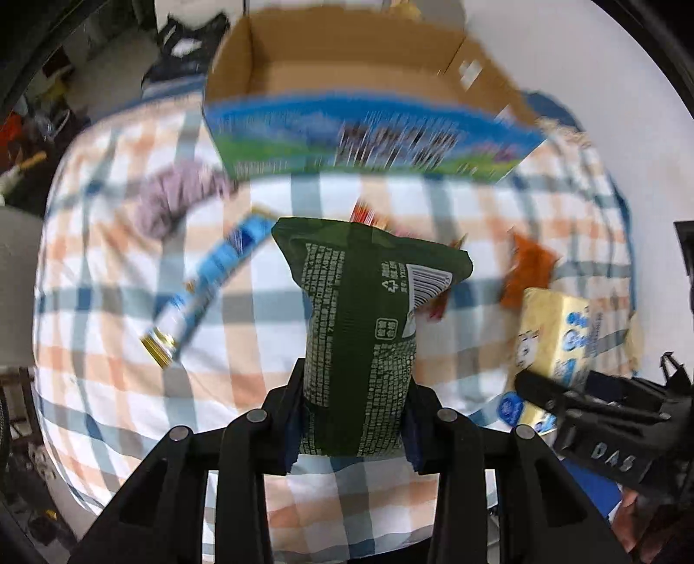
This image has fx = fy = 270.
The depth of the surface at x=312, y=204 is 25.0 cm.
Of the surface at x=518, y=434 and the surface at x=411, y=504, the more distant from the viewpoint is the surface at x=411, y=504.
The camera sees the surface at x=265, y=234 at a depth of 23.6 cm.
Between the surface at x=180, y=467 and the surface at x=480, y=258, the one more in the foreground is the surface at x=180, y=467.
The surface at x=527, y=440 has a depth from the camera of 6.4 cm.
